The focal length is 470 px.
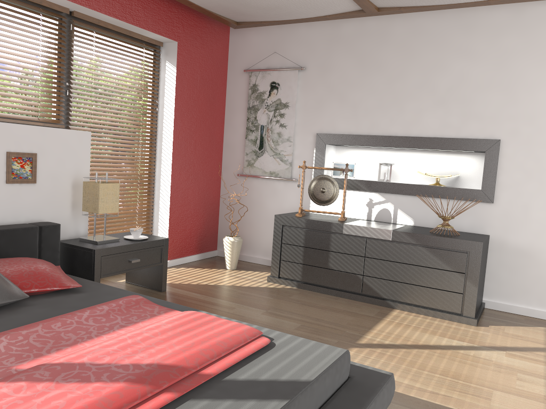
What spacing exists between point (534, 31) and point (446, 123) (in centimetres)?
91

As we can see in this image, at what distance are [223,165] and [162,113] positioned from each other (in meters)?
0.94

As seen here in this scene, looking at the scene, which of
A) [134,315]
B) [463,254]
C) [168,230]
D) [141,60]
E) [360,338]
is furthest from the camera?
[168,230]

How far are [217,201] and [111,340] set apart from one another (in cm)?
336

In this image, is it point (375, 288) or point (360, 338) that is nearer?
point (360, 338)

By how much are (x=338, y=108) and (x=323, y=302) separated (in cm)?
184

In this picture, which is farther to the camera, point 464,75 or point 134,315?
point 464,75

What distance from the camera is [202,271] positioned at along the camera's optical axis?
4.43m

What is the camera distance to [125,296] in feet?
8.23

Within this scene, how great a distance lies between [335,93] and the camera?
4436 mm

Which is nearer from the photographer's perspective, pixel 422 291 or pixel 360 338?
pixel 360 338

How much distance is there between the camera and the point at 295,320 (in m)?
3.24

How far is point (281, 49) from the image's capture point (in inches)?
185

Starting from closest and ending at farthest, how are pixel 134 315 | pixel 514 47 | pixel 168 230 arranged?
1. pixel 134 315
2. pixel 514 47
3. pixel 168 230

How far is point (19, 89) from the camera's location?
3.34 metres

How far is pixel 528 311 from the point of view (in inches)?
146

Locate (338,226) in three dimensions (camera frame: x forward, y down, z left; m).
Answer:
(3.88, 0.18, -0.54)

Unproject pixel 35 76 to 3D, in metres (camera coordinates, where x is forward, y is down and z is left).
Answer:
(3.43, -0.93, 1.72)

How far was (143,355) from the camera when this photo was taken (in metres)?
1.68

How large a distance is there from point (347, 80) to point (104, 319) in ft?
10.4

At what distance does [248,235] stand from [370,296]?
1644mm

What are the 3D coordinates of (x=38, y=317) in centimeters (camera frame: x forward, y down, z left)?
(212, 51, 105)

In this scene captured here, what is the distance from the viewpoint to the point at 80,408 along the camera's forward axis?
131cm
